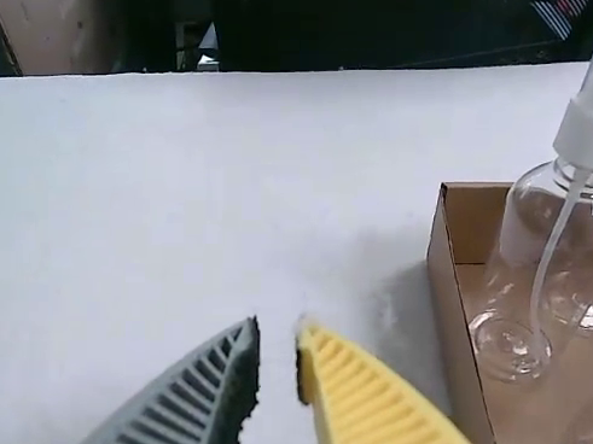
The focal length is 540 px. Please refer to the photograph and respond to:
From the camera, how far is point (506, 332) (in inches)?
11.40

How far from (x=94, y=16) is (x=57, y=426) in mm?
2102

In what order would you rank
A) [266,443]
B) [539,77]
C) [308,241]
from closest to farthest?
[266,443], [308,241], [539,77]

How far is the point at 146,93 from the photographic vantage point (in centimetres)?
51.2

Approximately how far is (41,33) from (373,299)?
1.911 metres

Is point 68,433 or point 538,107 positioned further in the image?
point 538,107

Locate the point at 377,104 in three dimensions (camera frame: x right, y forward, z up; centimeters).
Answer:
(7.3, 49.0, 10.6)

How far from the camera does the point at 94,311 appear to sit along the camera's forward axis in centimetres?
33.2

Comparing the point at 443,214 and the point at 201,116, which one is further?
the point at 201,116

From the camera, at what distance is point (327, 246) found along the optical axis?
36.4 cm

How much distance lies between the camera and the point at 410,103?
0.490m

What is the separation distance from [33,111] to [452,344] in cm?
41.9

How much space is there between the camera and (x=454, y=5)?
0.680 meters

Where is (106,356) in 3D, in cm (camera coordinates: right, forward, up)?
(-10.7, 30.9, -7.6)

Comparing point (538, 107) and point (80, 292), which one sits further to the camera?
point (538, 107)

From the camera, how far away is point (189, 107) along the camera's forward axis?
493 millimetres

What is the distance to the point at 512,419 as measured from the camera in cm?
27.5

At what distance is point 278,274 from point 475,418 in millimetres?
156

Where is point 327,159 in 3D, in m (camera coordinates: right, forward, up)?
(0.025, 0.434, 0.050)

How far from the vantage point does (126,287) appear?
345mm

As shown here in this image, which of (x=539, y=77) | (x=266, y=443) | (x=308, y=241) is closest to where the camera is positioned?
(x=266, y=443)

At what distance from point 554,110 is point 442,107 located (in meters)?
0.095

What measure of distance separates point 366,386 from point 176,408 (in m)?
0.036
